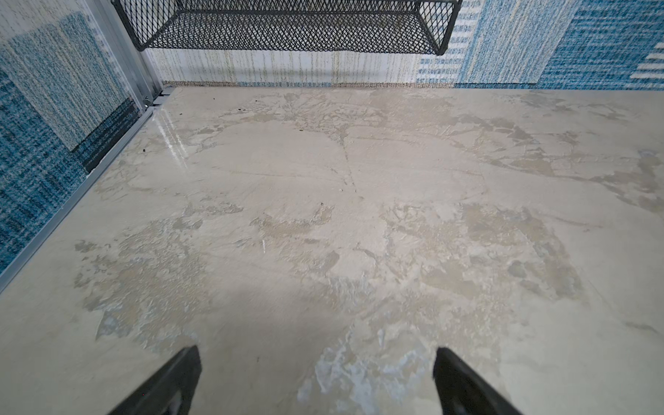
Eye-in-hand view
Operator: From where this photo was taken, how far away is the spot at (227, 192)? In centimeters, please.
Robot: Looks like 23.5 cm.
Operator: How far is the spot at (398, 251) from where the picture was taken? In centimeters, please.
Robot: Close to 20.4 cm.
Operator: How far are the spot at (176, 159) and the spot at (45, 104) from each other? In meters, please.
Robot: Looks like 0.157 m.
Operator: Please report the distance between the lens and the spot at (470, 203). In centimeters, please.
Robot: Around 23.8 cm.
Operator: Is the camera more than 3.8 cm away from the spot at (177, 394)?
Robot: yes
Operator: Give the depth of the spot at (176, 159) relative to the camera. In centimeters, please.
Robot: Roughly 26.2 cm from the viewpoint.
